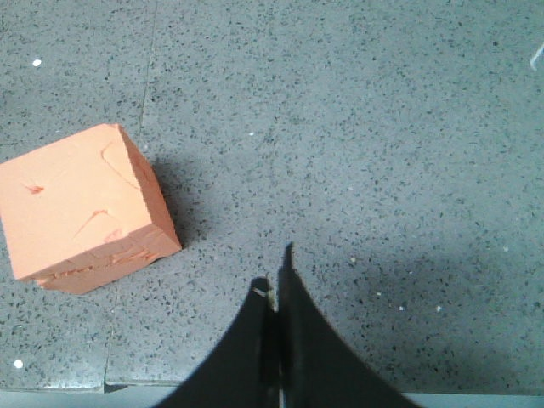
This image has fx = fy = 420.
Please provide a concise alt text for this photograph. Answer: A dark gripper extends over a speckled grey surface, with a pale orange block to the left.
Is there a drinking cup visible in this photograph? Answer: No, there is none.
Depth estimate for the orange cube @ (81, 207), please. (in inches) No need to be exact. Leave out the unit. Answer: 8
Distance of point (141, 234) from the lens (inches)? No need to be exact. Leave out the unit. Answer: 8
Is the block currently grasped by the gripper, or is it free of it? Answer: The block is free of the gripper and rests on the surface.
